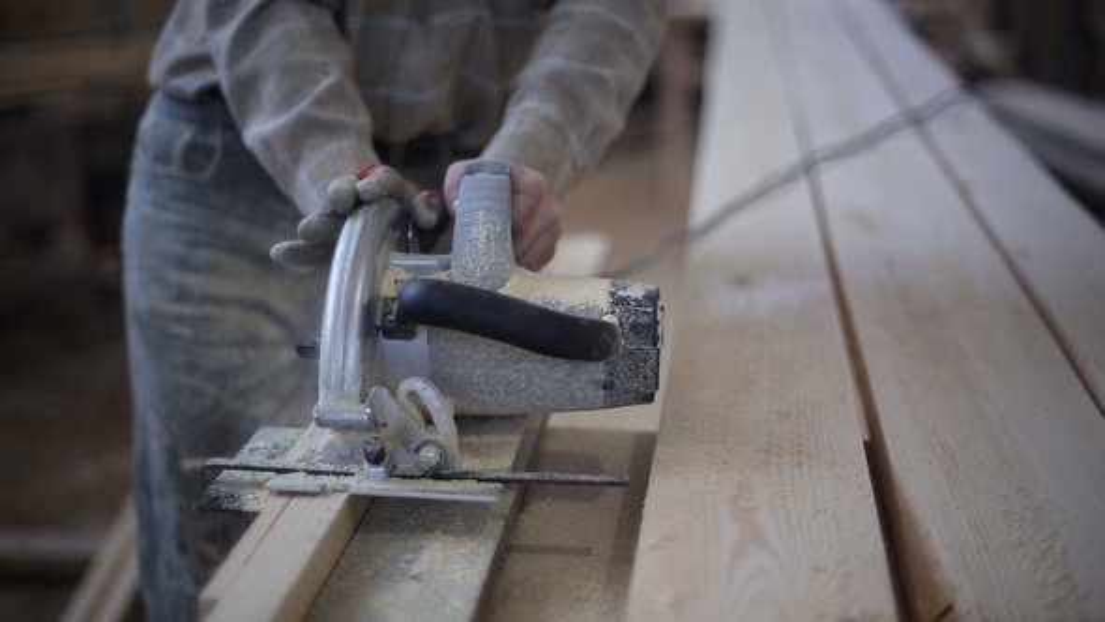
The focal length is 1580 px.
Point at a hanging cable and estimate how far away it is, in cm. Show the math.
Pixel: (798, 171)
Edge pixels: (607, 276), (963, 85)
Apparent span = √((963 − 607)² + (276 − 85)²) = 404 px
True span ≈ 47.3 cm
Distance from the camera = focal length × true span ÷ apparent span = 1580 × 47.3 ÷ 404 = 185.0 cm
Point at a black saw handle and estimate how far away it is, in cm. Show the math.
Pixel: (506, 321)
Edge pixels: (396, 296), (620, 347)
Apparent span = √((620 − 396)² + (347 − 296)²) = 230 px
True span ≈ 14.2 cm
Distance from the camera = focal length × true span ÷ apparent span = 1580 × 14.2 ÷ 230 = 97.5 cm
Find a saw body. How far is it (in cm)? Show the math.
Pixel: (459, 345)
Edge pixels: (220, 465), (650, 285)
Apparent span = √((650 − 220)² + (465 − 285)²) = 466 px
True span ≈ 29.9 cm
Distance from the camera = focal length × true span ÷ apparent span = 1580 × 29.9 ÷ 466 = 101.4 cm
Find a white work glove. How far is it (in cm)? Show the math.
Pixel: (345, 205)
Edge pixels: (270, 251), (439, 193)
Apparent span = √((439 − 270)² + (251 − 193)²) = 179 px
True span ≈ 12.1 cm
Distance from the camera = focal length × true span ÷ apparent span = 1580 × 12.1 ÷ 179 = 106.8 cm
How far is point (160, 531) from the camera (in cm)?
148.8
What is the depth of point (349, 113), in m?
1.249
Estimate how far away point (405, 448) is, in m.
0.998
